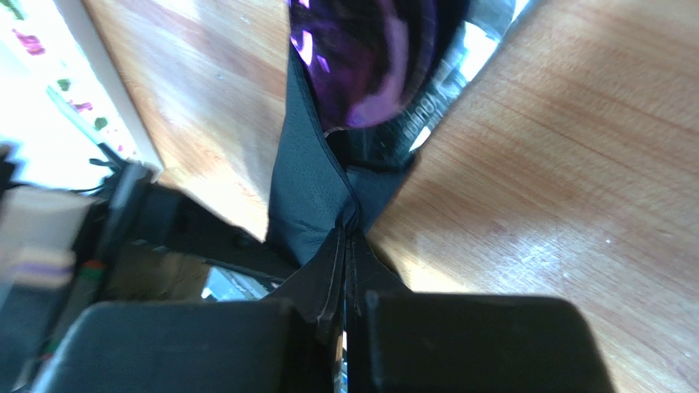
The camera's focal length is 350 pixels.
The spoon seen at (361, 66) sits 7.6 cm from the gripper's fingertips.
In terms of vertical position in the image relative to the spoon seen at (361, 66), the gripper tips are further down.
